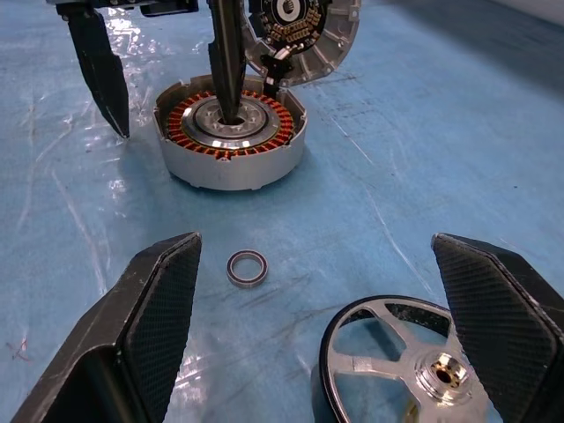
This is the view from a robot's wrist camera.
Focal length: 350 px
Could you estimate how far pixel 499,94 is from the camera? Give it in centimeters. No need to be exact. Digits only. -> 33
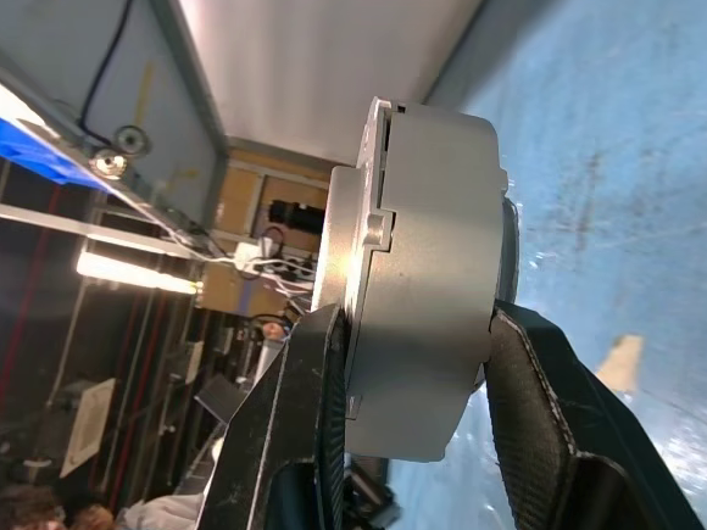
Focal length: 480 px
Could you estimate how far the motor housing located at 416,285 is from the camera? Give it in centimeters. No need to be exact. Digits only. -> 9
